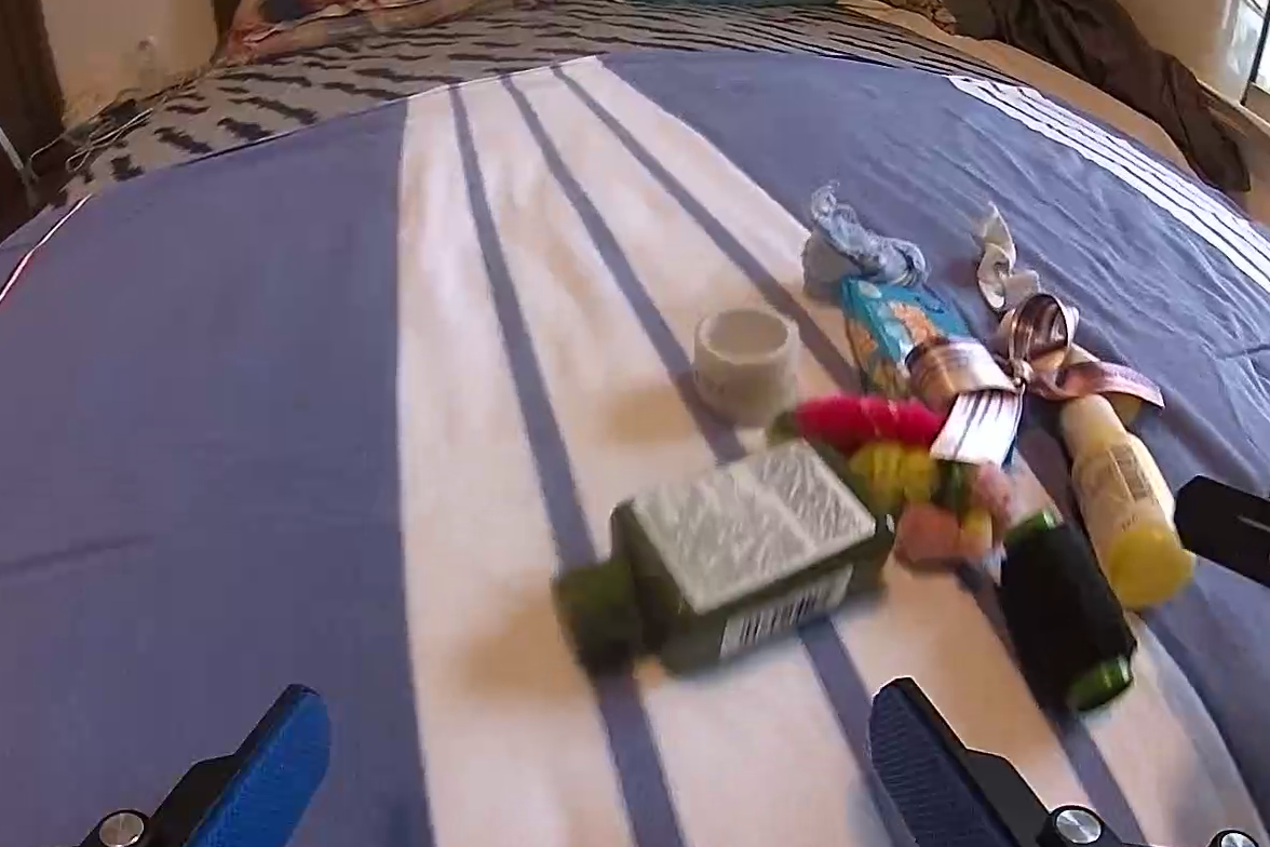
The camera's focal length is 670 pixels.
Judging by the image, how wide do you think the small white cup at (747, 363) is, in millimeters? That'd be about 31 millimeters.
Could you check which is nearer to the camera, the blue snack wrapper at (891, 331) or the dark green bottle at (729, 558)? That would be the dark green bottle.
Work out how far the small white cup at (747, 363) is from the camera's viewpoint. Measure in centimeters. I'd say 18.4 centimeters.
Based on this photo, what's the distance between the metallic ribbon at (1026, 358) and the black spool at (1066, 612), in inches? About 4.2 inches.
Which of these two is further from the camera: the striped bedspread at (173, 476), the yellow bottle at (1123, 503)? The striped bedspread is the farther one.
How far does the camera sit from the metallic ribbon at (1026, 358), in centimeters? That's 19.4 centimeters.
